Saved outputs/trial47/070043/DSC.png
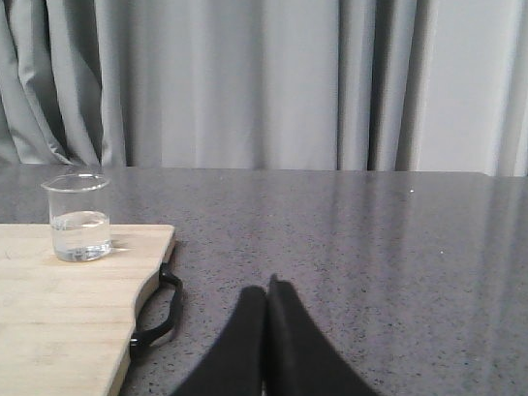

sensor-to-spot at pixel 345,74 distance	746 millimeters.
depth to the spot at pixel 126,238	431 millimeters.
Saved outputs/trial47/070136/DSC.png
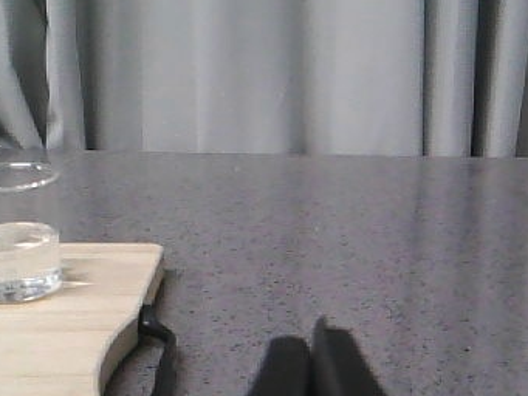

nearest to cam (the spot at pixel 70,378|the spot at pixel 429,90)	The spot at pixel 70,378.
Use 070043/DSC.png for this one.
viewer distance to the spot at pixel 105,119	751 millimeters.
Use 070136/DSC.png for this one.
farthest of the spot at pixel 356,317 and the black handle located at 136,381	The spot at pixel 356,317.
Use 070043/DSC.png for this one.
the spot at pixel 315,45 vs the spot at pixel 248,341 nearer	The spot at pixel 248,341.
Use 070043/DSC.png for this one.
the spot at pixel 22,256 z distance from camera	392 millimeters.
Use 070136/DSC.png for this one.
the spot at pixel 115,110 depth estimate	808 millimeters.
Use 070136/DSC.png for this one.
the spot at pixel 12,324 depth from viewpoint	367 millimeters.
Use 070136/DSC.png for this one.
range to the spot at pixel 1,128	796 millimeters.
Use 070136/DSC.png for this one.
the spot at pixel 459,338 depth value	390 millimeters.
